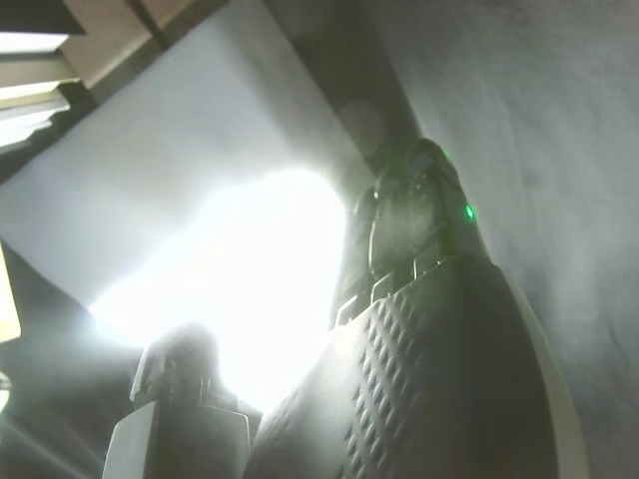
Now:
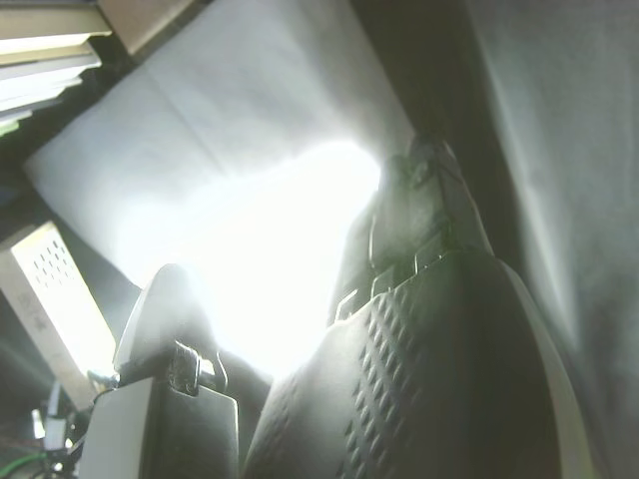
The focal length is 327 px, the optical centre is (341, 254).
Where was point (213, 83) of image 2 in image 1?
[171, 118]
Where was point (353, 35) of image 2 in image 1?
[296, 73]
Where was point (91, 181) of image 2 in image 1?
[52, 216]
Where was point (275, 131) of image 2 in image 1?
[232, 158]
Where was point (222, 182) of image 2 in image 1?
[184, 207]
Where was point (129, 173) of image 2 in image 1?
[91, 205]
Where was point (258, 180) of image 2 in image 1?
[219, 203]
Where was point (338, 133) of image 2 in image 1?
[290, 157]
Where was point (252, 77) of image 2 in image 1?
[208, 112]
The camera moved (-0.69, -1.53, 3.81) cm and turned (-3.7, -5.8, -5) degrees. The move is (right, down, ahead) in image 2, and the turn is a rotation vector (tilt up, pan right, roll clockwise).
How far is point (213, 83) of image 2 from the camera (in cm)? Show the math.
Same point in image 1: (171, 118)
Lens distortion: small
Corrected for the turn = (171, 118) rotated by (3.7, 5.8, 5) degrees = (220, 86)
Parallax in x = 220 - 213 = 7 px, too small to triangulate
Estimated depth: about 32.7 cm
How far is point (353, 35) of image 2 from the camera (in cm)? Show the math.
Same point in image 1: (296, 73)
Lens distortion: small
Corrected for the turn = (296, 73) rotated by (3.7, 5.8, 5) degrees = (346, 44)
Parallax in y = 44 - 35 = 9 px, too small to triangulate
Estimated depth: about 31.4 cm
